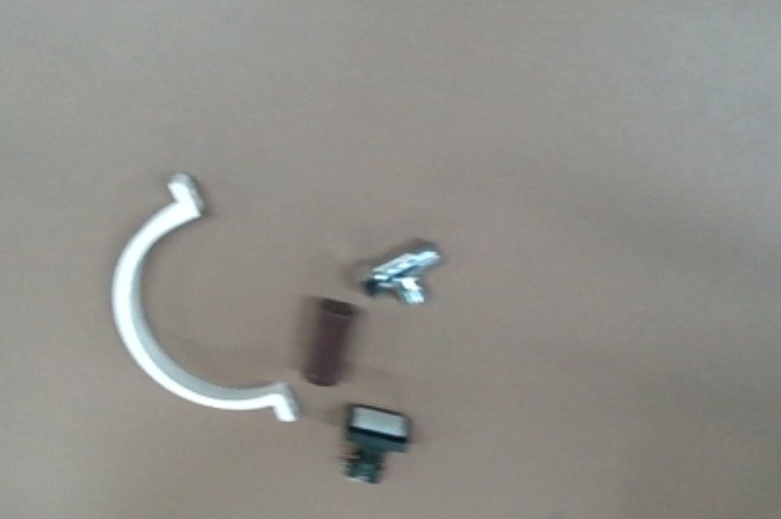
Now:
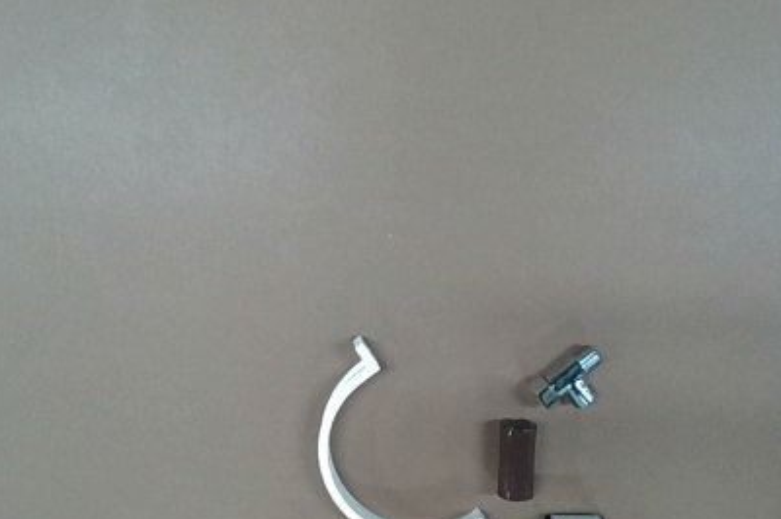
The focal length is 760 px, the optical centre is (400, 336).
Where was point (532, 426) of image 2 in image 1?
[352, 312]
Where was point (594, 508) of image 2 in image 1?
[402, 408]
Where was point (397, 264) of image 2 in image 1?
[239, 102]
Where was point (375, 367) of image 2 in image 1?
[195, 212]
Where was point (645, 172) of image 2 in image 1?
[535, 65]
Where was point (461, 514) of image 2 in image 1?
[264, 384]
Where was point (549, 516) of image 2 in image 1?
[353, 406]
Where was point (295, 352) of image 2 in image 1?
[112, 174]
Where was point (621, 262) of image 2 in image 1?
[487, 160]
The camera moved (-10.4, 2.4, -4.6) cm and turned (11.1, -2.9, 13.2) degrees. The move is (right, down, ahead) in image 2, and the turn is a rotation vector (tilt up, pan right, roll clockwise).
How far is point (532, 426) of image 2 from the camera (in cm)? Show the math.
Match in image 1: (352, 312)
Lens distortion: small
Corrected for the turn = (352, 312) rotated by (-11.1, 2.9, -13.2) degrees = (403, 466)
Disparity in x = 403 − 532 = -129 px
Pixels from centre = 403 − 400 = 3 px
Depth = (focal length × move right − pixels from centre × move ahead) / disparity = (760 × (-10.4) − 3 × (-4.6)) / (-129) = (-7904 − (-13.8)) / (-129) = -7890.2 / (-129) = 61.2 cm
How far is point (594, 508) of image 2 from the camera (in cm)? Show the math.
Match in image 1: (402, 408)
Lens distortion: small
Corrected for the turn = (402, 408) rotated by (-11.1, 2.9, -13.2) degrees = (476, 553)
Disparity in x = 476 − 594 = -118 px
Pixels from centre = 476 − 400 = 76 px
Depth = (focal length × move right − pixels from centre × move ahead) / disparity = (760 × (-10.4) − 76 × (-4.6)) / (-118) = (-7904 − (-349.6)) / (-118) = -7554.4 / (-118) = 64.0 cm
